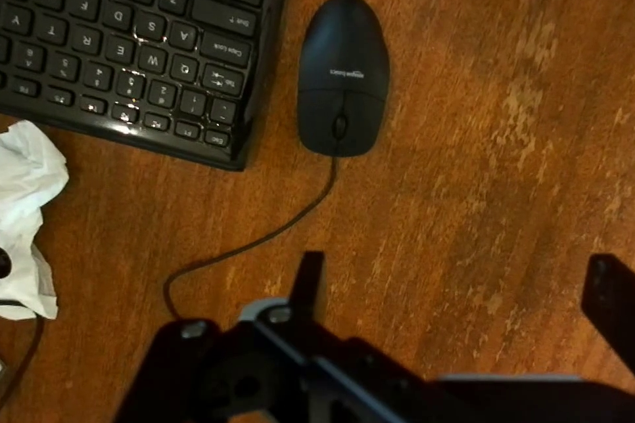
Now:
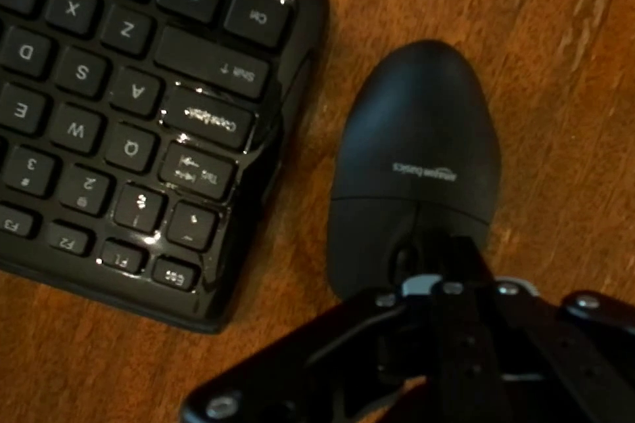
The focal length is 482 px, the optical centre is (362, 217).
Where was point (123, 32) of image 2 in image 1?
[172, 1]
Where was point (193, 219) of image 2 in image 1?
[224, 107]
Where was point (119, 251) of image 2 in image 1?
[185, 127]
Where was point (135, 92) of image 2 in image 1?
[183, 36]
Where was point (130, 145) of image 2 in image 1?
[184, 67]
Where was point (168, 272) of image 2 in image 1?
[213, 137]
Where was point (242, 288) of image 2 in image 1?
[250, 147]
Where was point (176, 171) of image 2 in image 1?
[211, 81]
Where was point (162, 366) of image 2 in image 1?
[208, 195]
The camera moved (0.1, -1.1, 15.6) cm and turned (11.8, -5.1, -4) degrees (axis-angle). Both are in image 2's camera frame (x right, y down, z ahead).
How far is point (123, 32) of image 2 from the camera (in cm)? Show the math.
In image 1: (172, 1)
Lens distortion: small
Corrected for the turn = (172, 1) rotated by (-11.8, 5.1, 4) degrees = (242, 106)
Disparity in x = 242 − 123 = 119 px
Pixels from centre = 242 − 362 = -120 px
Depth = (focal length × move right − pixels from centre × move ahead) / disparity = (482 × 0.1 − (-120) × 15.6) / 119 = (48.2 − (-1872)) / 119 = 1920.2 / 119 = 16.1 cm
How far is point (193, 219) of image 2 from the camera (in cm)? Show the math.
In image 1: (224, 107)
Lens distortion: small
Corrected for the turn = (224, 107) rotated by (-11.8, 5.1, 4) degrees = (277, 202)
Disparity in x = 277 − 193 = 84 px
Pixels from centre = 277 − 362 = -85 px
Depth = (focal length × move right − pixels from centre × move ahead) / disparity = (482 × 0.1 − (-85) × 15.6) / 84 = (48.2 − (-1326)) / 84 = 1374.2 / 84 = 16.4 cm
